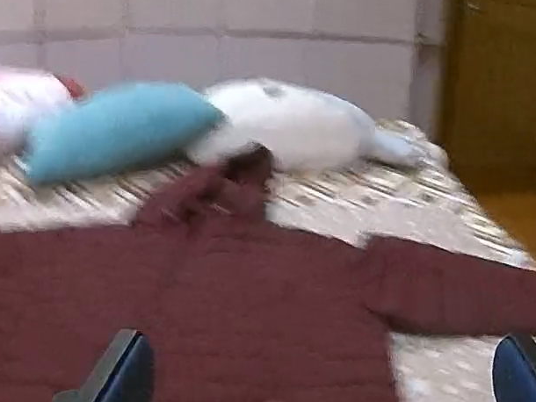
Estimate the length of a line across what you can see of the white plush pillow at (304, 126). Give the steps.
Real size ≈ 31.6 cm
Edge pixels: (225, 121), (373, 132)
Size in pixels = √((373 - 225)² + (132 - 121)²) = 148 px
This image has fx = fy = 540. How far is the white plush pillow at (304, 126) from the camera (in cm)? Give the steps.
Distance = focal length × real size / size in pixels = 540 × 31.6 / 148 = 115.3 cm
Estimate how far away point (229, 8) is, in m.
2.182
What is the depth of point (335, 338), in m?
0.506
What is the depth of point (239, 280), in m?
0.614
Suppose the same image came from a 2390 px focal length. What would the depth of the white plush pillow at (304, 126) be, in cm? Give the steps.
Distance = focal length × real size / size in pixels = 2390 × 31.6 / 148 = 510.3 cm
